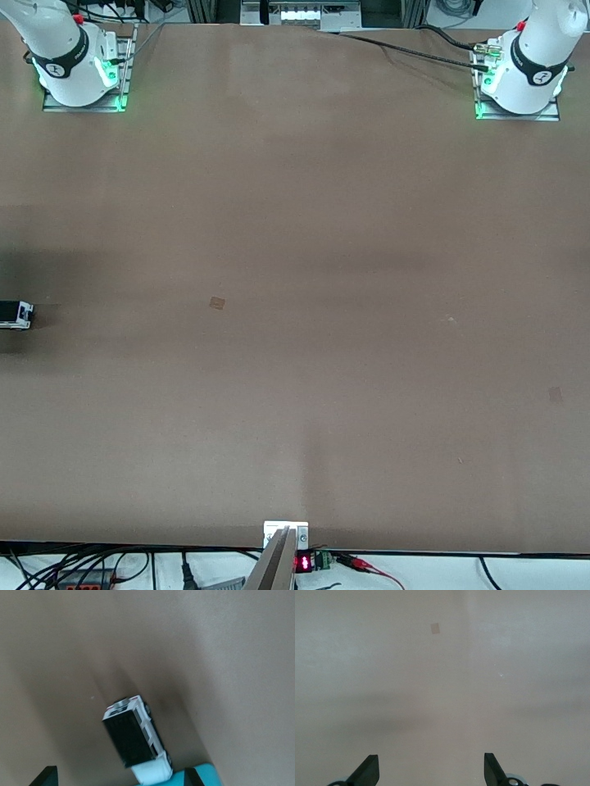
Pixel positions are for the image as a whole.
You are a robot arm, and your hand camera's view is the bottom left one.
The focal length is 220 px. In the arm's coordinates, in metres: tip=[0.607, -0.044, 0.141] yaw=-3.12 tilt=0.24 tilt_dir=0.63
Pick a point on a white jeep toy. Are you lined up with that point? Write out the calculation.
White jeep toy: pixel (138, 739)
Spot straight below the gripper: (142, 726)
Offset right in the picture ≈ -0.004 m
Offset up in the picture ≈ -0.015 m
Picture right, in the arm's axes = (cos(yaw), sin(yaw)) = (cos(-3.12), sin(-3.12)) = (-1.000, -0.022)
Picture up, in the arm's axes = (-sin(yaw), cos(yaw)) = (0.022, -1.000)
Move = offset right * picture right + offset up * picture up = -0.004 * (-1.000, -0.022) + (-0.015) * (0.022, -1.000) = (0.004, 0.015) m
Goal = tip + move = (0.607, -0.044) + (0.004, 0.015) = (0.611, -0.029) m
Length of the move = sqrt(0.004^2 + 0.015^2) = 0.016 m
Lined up (within 0.02 m)? 0.016 < 0.02, so yes
